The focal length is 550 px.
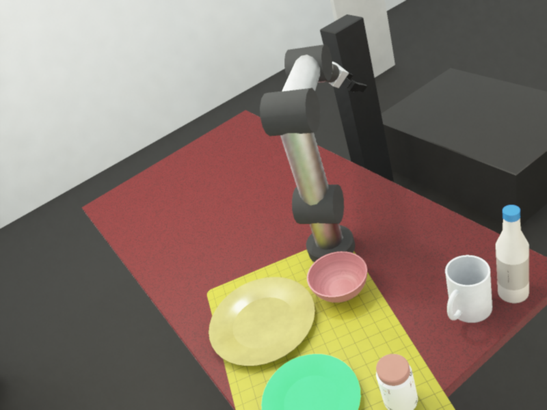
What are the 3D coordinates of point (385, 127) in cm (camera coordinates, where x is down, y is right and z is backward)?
(-39.6, 57.1, -278.4)

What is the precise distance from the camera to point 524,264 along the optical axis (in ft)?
3.502

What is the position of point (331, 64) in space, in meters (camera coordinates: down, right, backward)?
(-0.375, 0.154, -1.455)

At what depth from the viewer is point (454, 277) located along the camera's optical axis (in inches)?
45.27

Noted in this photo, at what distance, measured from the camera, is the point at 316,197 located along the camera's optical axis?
126.1 cm

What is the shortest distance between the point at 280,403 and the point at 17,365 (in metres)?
1.998

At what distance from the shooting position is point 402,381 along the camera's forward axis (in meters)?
0.954

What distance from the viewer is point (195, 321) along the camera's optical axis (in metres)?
1.349

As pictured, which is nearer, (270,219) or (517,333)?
(270,219)

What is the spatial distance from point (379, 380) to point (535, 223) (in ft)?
5.651

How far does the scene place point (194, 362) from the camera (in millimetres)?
2326

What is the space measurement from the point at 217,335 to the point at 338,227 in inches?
15.39

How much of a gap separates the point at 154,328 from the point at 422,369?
171.9cm

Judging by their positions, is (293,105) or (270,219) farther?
(270,219)

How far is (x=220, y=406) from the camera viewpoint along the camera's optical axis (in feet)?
6.966

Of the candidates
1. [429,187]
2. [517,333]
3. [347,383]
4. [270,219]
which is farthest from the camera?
[429,187]

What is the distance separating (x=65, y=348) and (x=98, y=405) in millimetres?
438

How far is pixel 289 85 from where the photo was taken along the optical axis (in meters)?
1.214

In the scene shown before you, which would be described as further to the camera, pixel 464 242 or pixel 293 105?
pixel 464 242

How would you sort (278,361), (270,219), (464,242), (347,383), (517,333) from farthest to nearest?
(517,333) → (270,219) → (464,242) → (278,361) → (347,383)

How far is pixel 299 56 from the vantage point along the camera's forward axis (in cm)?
140.5

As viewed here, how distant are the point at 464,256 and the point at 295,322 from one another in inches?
15.80

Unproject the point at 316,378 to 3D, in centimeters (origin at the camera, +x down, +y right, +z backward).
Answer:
(35.7, 8.8, -112.3)
